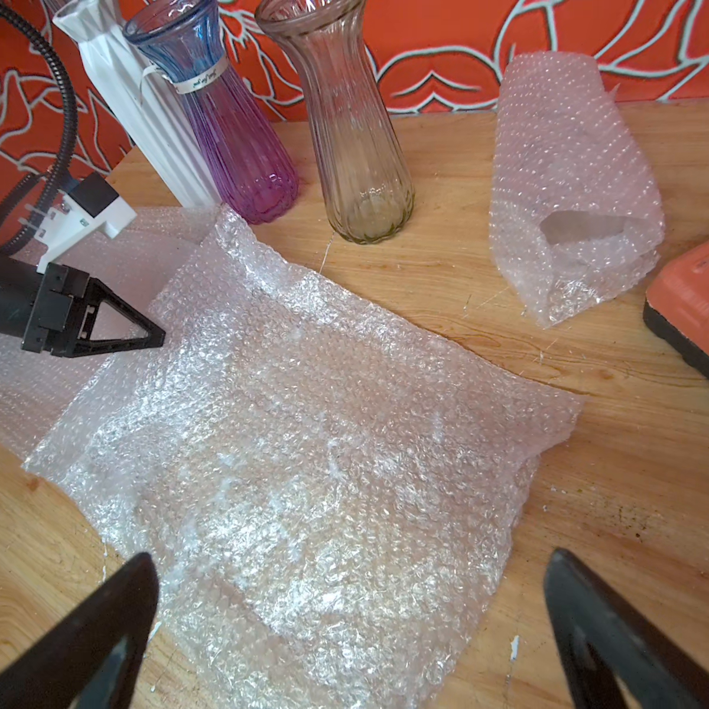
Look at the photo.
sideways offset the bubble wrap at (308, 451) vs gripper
4 cm left

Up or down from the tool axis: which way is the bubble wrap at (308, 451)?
down

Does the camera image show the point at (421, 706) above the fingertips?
no

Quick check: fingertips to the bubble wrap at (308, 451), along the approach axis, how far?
approximately 21 cm

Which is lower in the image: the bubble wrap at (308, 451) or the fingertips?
the fingertips

